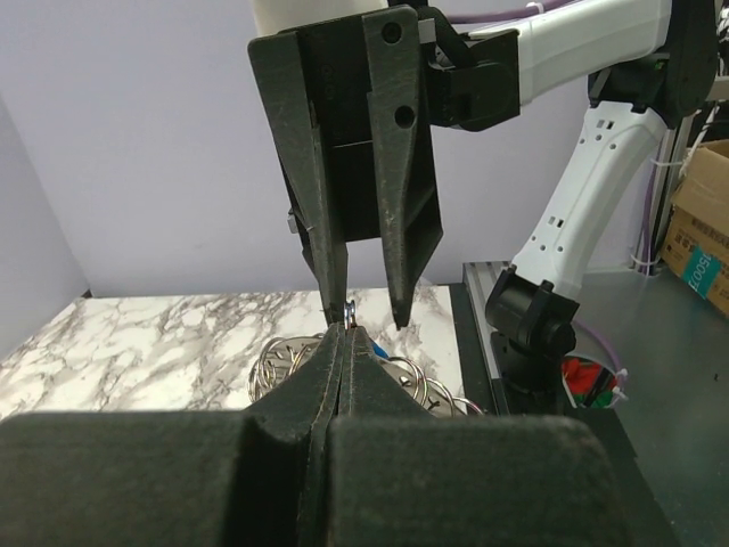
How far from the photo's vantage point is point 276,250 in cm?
82.2

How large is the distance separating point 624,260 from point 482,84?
0.62 meters

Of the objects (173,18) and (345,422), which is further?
(173,18)

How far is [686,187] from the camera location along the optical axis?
25.48 inches

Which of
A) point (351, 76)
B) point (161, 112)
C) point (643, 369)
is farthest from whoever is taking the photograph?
point (161, 112)

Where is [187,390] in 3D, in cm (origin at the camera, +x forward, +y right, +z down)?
(59.6, -24.2, 15.0)

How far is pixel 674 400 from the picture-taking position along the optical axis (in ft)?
1.66

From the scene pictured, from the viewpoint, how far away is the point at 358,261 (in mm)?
814

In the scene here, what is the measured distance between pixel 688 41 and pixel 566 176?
14.2 cm

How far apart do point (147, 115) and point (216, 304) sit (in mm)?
330

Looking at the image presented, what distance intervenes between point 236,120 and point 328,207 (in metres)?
0.61

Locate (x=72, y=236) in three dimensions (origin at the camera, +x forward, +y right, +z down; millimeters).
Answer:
(842, -563, -81)

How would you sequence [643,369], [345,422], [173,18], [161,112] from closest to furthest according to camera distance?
[345,422]
[643,369]
[173,18]
[161,112]

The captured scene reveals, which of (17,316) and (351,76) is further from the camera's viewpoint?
(17,316)

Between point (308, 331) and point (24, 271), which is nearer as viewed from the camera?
point (308, 331)

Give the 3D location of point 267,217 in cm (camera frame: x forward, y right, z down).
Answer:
(79.0, -17.8, -10.9)

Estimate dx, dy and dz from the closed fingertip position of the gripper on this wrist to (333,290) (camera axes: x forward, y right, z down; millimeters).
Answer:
(14, -6, -15)

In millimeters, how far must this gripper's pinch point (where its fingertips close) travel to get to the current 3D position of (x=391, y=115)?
88

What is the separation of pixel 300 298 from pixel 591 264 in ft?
1.68

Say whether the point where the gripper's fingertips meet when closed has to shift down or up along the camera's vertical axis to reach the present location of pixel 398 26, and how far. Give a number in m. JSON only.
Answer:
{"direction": "up", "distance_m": 0.117}

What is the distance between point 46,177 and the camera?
0.78 m

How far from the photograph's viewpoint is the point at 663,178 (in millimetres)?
673

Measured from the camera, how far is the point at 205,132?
723 millimetres

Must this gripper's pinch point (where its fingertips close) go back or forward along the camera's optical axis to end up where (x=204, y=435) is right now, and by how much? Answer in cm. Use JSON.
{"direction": "back", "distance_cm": 11.7}

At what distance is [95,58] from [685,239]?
94.4 centimetres

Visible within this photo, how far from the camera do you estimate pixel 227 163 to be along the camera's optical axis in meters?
0.75

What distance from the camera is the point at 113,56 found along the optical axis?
674 mm
